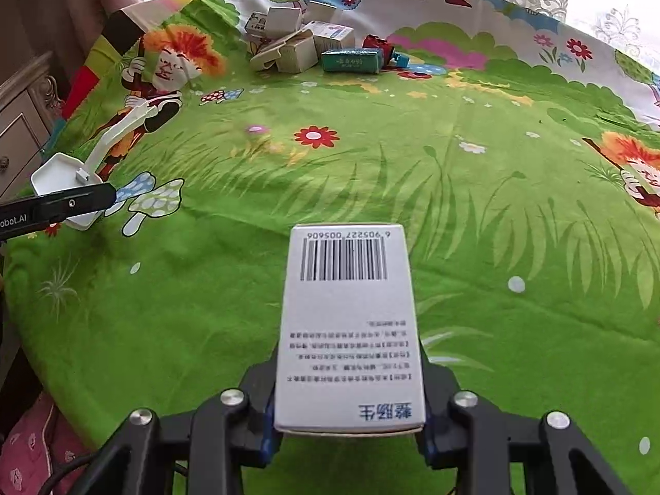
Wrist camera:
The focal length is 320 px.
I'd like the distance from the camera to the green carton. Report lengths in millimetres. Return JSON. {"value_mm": 328}
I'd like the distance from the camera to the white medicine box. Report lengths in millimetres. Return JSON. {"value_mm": 88}
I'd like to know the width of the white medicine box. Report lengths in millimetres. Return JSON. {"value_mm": 39}
